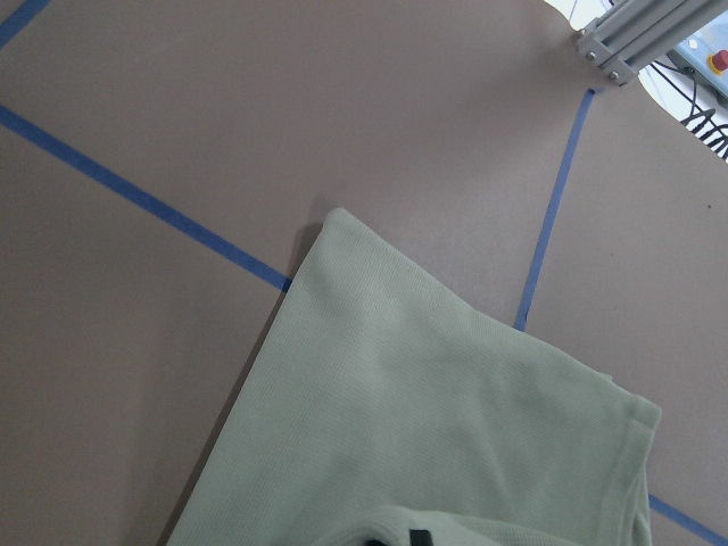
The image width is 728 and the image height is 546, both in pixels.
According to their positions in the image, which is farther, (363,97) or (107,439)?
(363,97)

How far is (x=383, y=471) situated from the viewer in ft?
1.11

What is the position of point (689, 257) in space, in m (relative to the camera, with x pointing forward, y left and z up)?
(0.530, -0.327, 0.019)

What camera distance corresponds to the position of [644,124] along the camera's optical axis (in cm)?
55.9

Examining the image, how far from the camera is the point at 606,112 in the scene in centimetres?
53.8

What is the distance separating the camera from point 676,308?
1.642 feet

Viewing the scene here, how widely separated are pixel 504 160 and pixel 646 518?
312mm

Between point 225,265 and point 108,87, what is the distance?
0.14 m

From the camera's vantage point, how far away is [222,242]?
0.34 metres

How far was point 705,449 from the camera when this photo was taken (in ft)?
1.53

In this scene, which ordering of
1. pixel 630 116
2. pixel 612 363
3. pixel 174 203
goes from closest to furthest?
pixel 174 203
pixel 612 363
pixel 630 116

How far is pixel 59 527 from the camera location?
262 millimetres

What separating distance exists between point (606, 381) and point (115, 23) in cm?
45.2

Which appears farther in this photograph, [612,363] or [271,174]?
[612,363]

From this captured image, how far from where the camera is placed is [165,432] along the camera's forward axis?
0.29 metres

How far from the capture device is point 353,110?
40.5cm

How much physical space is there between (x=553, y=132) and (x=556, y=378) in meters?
0.23

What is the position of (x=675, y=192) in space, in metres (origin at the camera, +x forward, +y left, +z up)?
(0.550, -0.323, 0.087)

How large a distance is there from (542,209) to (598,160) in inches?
4.05

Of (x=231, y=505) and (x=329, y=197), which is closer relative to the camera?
(x=231, y=505)

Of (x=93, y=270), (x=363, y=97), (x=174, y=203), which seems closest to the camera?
(x=93, y=270)

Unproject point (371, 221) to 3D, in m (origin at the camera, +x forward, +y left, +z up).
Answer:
(0.386, -0.005, 0.040)

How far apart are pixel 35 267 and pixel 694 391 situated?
52.8 centimetres
